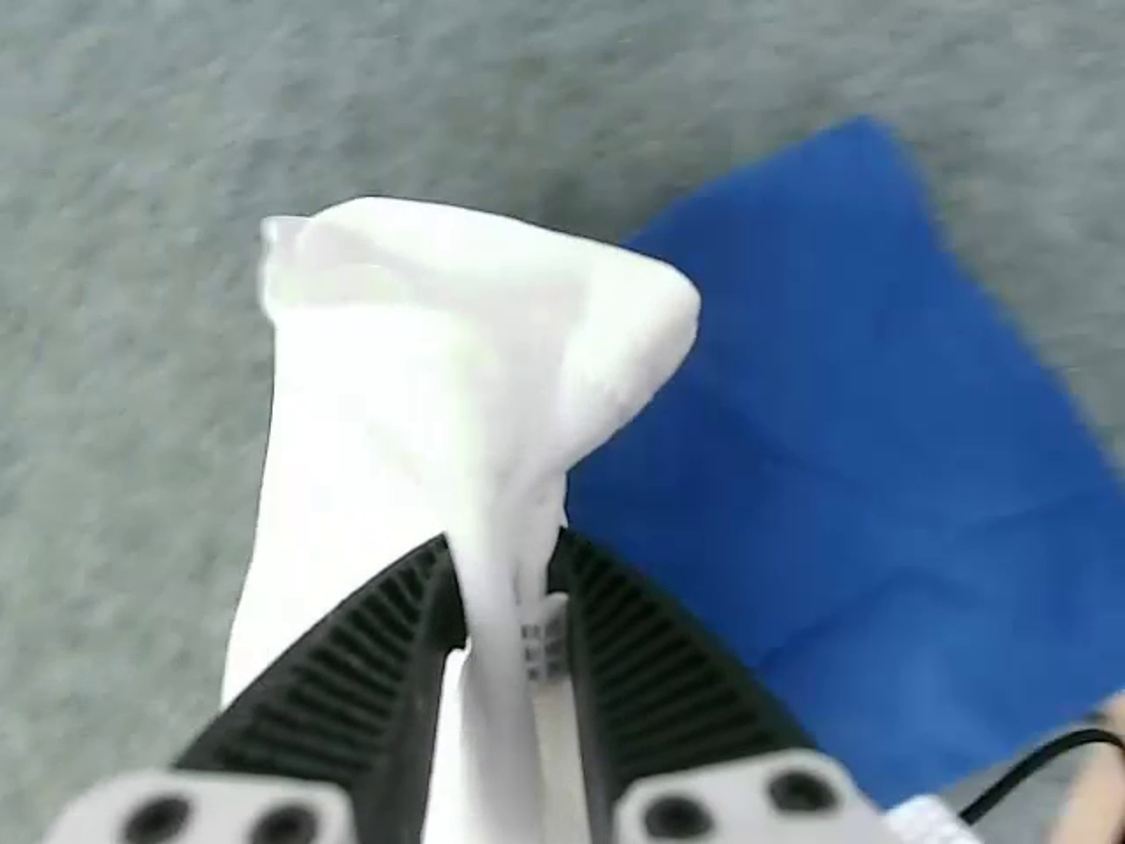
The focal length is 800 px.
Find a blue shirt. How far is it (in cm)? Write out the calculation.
Pixel: (844, 424)
Edges: (656, 223), (1021, 747)
Apparent span = √((1021 - 656)² + (747 - 223)²) = 639 px
Physical span ≈ 16.1 cm
Distance from the camera = focal length × physical span / apparent span = 800 × 16.1 / 639 = 20.2 cm
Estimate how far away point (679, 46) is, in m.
0.24
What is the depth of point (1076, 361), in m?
0.22
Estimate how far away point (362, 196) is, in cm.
25.2
